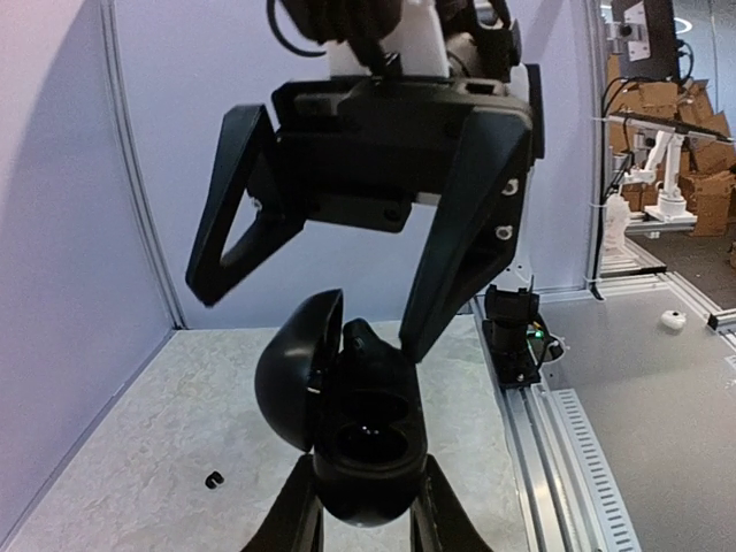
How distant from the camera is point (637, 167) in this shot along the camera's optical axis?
104.1cm

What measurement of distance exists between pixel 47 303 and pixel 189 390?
31.5cm

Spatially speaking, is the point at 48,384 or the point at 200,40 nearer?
the point at 48,384

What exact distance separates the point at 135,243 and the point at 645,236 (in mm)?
1476

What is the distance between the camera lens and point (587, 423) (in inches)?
18.36

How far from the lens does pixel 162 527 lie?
0.389 meters

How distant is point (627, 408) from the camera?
470 millimetres

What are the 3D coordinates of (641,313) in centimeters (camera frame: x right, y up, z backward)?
(57.9, -9.1, -67.7)

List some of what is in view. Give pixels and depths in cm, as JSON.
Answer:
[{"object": "glossy black egg-shaped charging case", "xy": [362, 454], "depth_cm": 7.5}]

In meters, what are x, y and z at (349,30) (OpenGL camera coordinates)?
(-0.005, 0.082, -0.117)

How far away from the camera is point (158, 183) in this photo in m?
0.814

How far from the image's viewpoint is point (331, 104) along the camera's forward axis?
152 mm

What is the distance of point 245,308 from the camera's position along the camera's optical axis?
0.915m

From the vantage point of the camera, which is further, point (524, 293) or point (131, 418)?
point (131, 418)

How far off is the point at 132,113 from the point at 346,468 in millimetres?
956

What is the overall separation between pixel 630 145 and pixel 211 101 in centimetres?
95.5

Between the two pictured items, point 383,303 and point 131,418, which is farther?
point 383,303

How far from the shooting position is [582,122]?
0.672m
